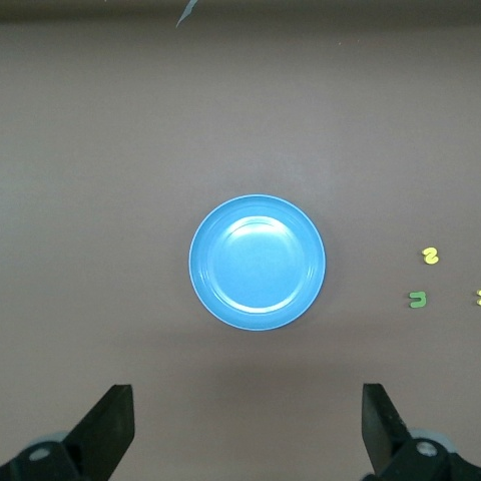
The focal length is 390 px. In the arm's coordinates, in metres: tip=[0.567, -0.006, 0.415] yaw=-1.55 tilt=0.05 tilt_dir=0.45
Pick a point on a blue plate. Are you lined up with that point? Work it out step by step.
Blue plate: pixel (256, 260)
Where the gripper would land: (273, 274)
Error right in the picture: about -0.026 m
Error up in the picture: about 0.023 m
Picture right, in the arm's axes = (cos(yaw), sin(yaw)) = (cos(-1.55), sin(-1.55)) = (0.021, -1.000)
Picture up, in the arm's axes = (-sin(yaw), cos(yaw)) = (1.000, 0.021)
Move = error right * picture right + error up * picture up = -0.026 * (0.021, -1.000) + 0.023 * (1.000, 0.021) = (0.022, 0.026) m
Goal = tip + move = (0.567, -0.006) + (0.022, 0.026) = (0.589, 0.020) m
Distance to move = sqrt(0.022^2 + 0.026^2) = 0.034 m
Lined up (within 0.02 m)? 0.034 >= 0.02, so no
